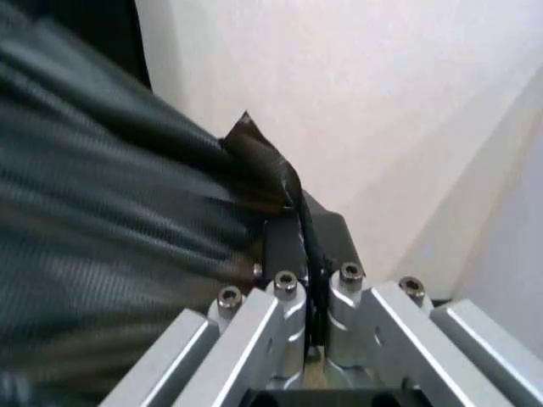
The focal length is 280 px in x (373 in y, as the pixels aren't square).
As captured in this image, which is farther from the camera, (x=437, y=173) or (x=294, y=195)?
(x=437, y=173)

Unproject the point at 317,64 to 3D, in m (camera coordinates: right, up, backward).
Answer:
(0.057, 0.118, -0.311)

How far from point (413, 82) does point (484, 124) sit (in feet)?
0.373

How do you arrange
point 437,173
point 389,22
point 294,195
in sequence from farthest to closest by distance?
point 437,173
point 389,22
point 294,195

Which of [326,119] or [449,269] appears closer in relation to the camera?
[326,119]

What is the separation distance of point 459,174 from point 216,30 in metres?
0.351

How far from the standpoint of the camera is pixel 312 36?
11.73 inches

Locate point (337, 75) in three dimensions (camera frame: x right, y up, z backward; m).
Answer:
(0.080, 0.111, -0.317)

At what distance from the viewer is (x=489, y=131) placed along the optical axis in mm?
352

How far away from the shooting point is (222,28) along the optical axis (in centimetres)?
29.2

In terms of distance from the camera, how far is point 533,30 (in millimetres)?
303

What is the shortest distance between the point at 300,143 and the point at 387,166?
12.3 centimetres

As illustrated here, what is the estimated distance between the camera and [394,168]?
37.1cm

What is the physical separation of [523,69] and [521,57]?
0.014 m

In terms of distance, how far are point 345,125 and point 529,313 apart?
30.6 cm

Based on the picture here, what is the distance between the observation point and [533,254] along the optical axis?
0.353 metres

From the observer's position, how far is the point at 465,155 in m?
0.367

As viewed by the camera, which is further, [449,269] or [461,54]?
[449,269]

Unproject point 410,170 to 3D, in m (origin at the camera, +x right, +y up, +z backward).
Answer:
(0.195, 0.035, -0.373)

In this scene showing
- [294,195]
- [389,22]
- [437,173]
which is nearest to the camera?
[294,195]

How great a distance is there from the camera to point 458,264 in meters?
0.455

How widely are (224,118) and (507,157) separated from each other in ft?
1.261

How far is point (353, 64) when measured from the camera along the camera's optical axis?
312 mm
